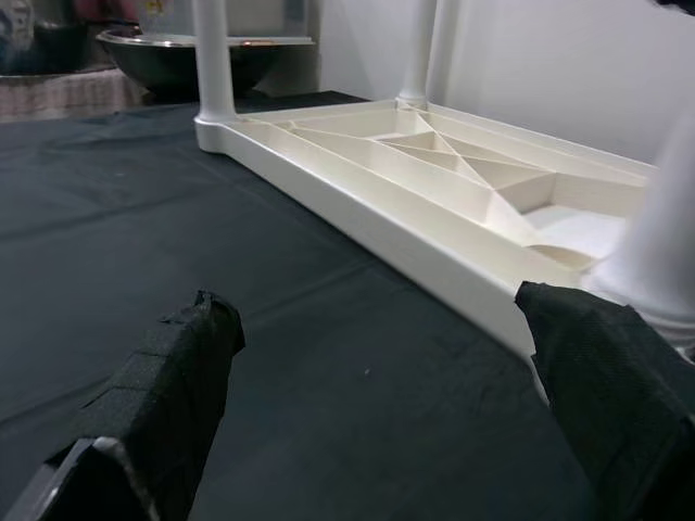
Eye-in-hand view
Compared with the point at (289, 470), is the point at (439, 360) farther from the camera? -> yep
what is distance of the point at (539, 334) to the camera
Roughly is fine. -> 4 in
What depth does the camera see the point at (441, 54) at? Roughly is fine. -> 29 in
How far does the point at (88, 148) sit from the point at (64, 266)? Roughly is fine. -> 11 in
